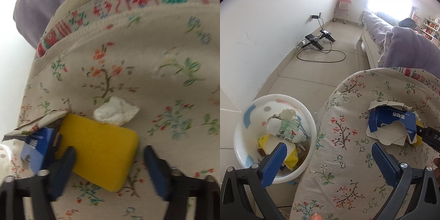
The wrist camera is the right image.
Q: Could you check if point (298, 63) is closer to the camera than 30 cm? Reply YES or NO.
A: NO
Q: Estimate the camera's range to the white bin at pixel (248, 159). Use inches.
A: 6.1
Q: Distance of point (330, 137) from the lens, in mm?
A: 172
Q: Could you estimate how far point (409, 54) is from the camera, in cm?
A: 17.0
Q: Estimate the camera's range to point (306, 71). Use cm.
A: 71.3
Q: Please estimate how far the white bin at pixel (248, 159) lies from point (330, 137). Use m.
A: 0.188
